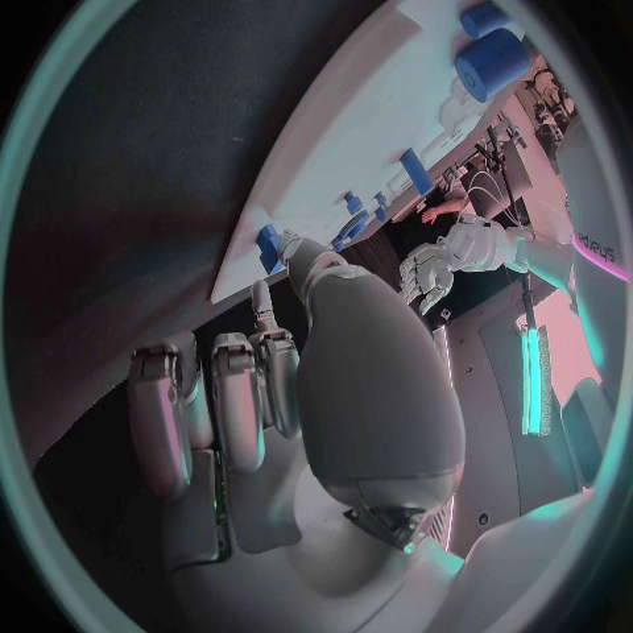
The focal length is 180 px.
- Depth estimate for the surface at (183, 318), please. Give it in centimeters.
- roughly 16.0 centimeters
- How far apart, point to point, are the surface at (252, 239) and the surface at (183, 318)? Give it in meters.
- roughly 0.107 meters
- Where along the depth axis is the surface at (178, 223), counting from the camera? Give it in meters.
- roughly 0.074 meters
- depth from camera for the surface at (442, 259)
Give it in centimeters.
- roughly 31.3 centimeters
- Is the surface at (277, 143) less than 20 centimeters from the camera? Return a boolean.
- true
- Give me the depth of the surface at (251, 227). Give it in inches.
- roughly 4.4 inches
